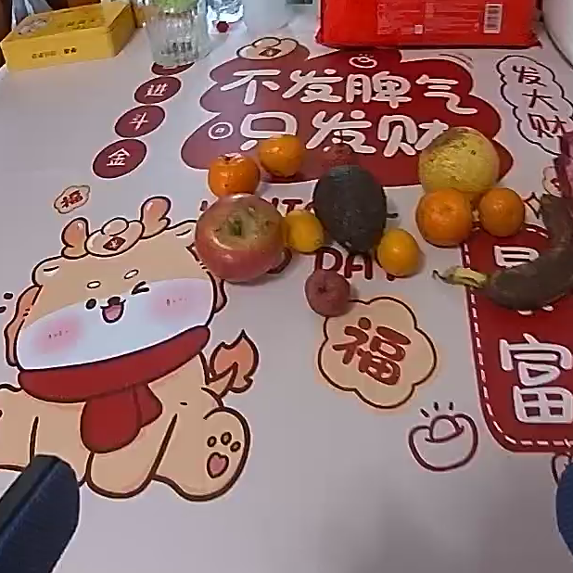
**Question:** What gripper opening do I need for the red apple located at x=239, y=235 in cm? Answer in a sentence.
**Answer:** A gripper closing on the red apple located at x=239, y=235 needs an opening of about 6.5 centimeters.

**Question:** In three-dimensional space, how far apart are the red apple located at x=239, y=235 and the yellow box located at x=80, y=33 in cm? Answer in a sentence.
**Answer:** The distance of the red apple located at x=239, y=235 from the yellow box located at x=80, y=33 is about 49.3 centimeters.

